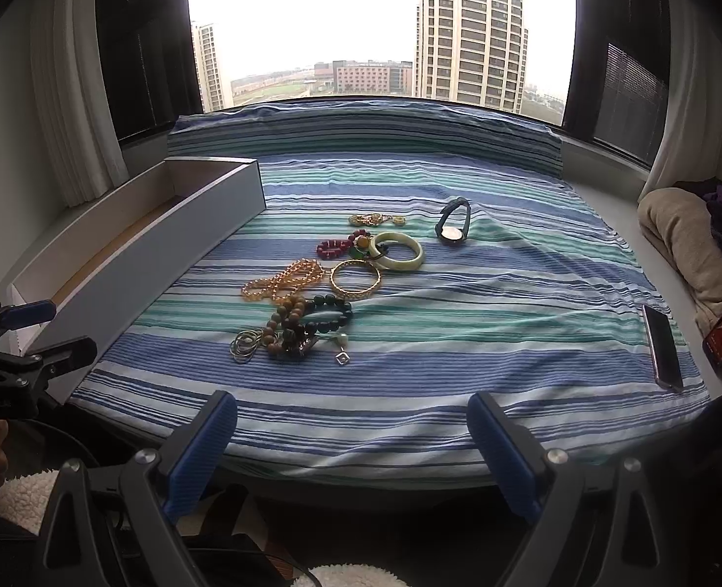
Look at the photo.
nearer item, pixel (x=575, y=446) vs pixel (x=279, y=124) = pixel (x=575, y=446)
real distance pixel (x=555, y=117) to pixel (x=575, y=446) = 104 cm
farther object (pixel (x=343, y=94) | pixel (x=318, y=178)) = pixel (x=343, y=94)
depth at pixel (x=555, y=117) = 75 cm
